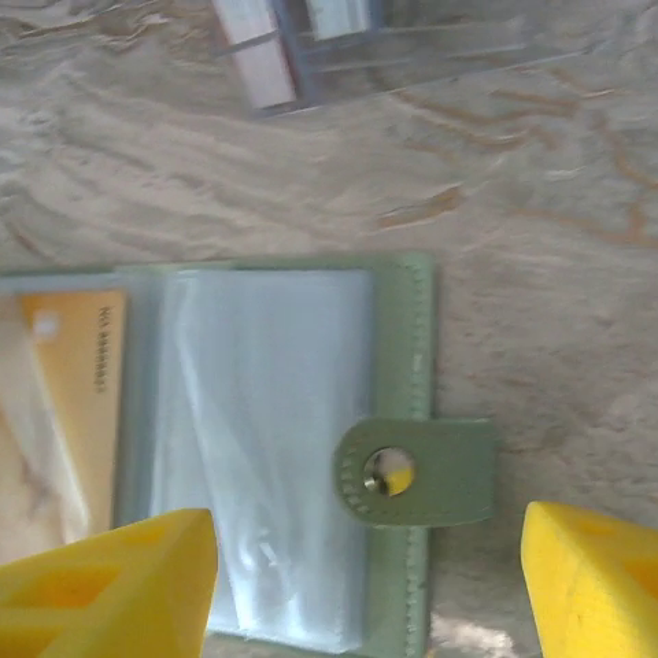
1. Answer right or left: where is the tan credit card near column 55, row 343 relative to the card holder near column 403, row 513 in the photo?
left
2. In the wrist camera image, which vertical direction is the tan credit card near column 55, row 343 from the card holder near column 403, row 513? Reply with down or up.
up
